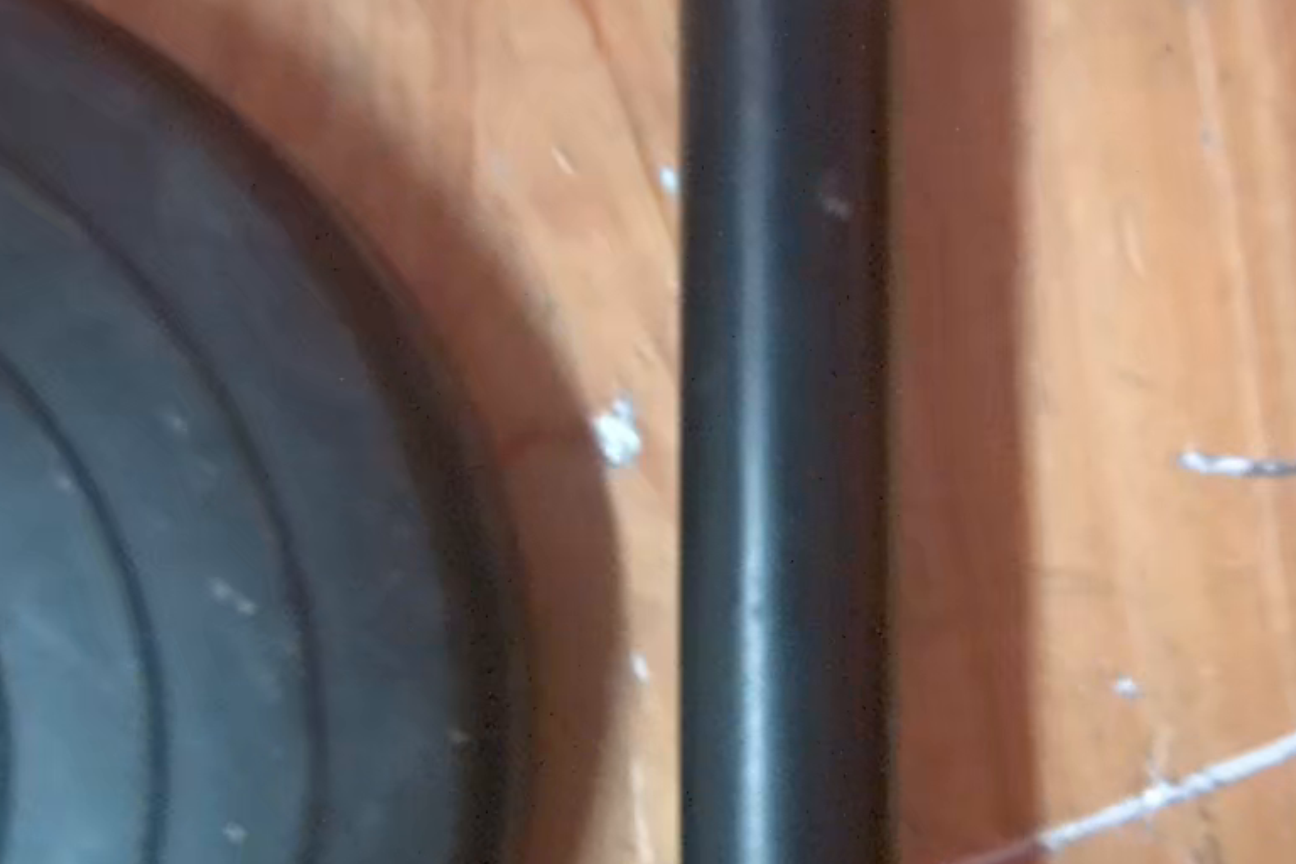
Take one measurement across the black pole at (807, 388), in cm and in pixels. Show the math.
True size ≈ 1.4 cm
Edges: (685, 388), (885, 388)
Size in the image = 885 − 685 = 200 px
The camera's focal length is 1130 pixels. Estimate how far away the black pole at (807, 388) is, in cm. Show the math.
Depth = focal length × true size / size in the image = 1130 × 1.4 / 200 = 7.9 cm
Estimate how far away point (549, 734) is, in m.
0.10
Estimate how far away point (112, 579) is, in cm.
7.7
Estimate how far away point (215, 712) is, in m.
0.08
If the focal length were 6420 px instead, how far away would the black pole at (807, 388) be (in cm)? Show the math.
Depth = focal length × true size / size in the image = 6420 × 1.4 / 200 = 44.9 cm
